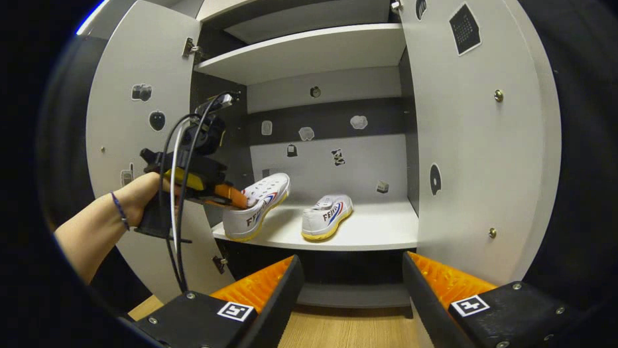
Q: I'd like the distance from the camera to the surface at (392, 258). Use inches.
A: about 23.4 in
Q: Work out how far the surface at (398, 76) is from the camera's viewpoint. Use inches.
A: about 20.6 in
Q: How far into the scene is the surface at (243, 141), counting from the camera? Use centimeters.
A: about 67.2 cm
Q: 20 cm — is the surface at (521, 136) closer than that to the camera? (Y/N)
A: Y
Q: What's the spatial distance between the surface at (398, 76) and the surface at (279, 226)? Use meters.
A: about 0.584 m
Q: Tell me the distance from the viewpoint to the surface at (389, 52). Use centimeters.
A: about 41.6 cm
